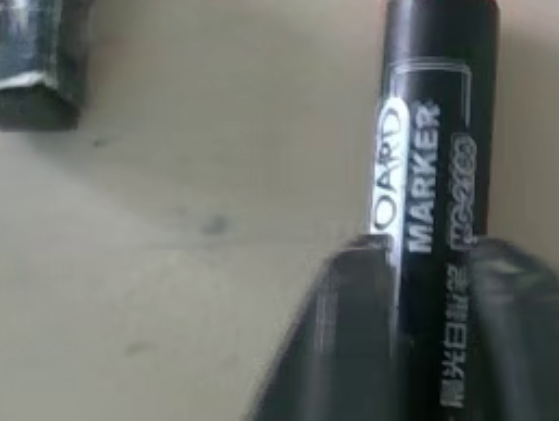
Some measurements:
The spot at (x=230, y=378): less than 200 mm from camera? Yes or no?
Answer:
Yes.
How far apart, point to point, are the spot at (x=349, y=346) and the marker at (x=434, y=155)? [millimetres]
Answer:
35 mm.
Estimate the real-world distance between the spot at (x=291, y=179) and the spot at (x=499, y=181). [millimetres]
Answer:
31 mm.
